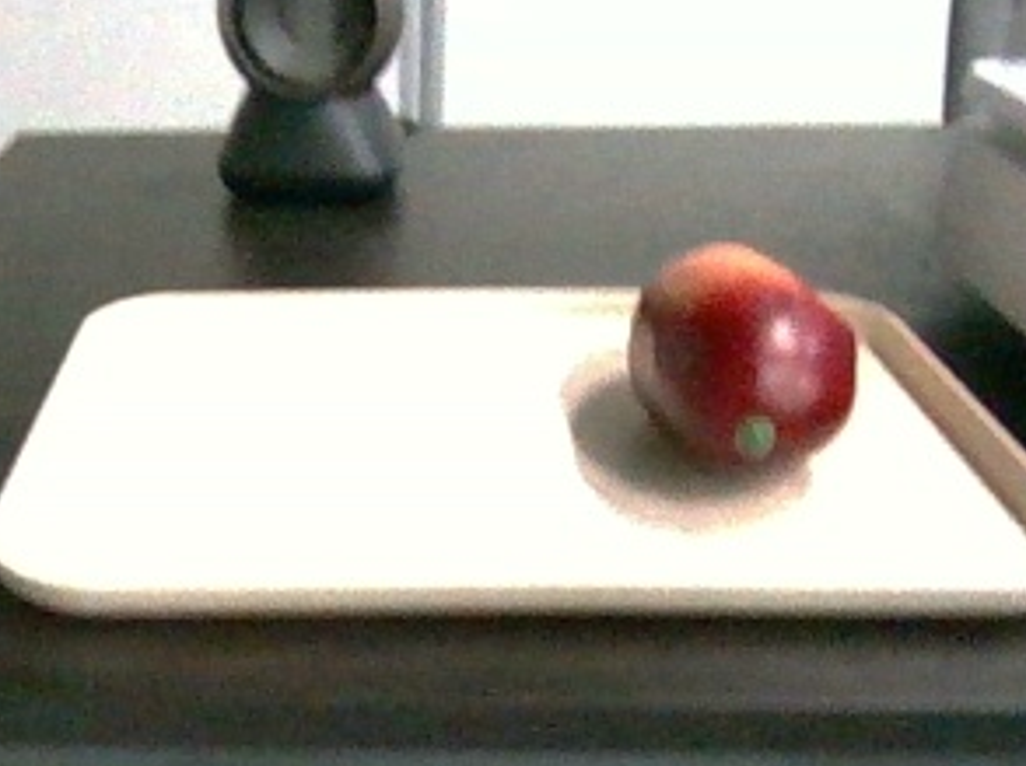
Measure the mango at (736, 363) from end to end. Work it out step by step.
Physical span ≈ 6.3 cm
Edges: (670, 430), (814, 286)
Apparent span = sqrt((814 - 670)^2 + (430 - 286)^2) = 204 px
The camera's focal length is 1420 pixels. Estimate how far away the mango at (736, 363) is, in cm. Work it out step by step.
Distance = focal length * physical span / apparent span = 1420 * 6.3 / 204 = 43.9 cm
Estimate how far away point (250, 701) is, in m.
0.353
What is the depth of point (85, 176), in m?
0.786
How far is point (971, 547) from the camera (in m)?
0.404
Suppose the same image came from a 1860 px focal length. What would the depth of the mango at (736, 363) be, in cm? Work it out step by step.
Distance = focal length * physical span / apparent span = 1860 * 6.3 / 204 = 57.4 cm
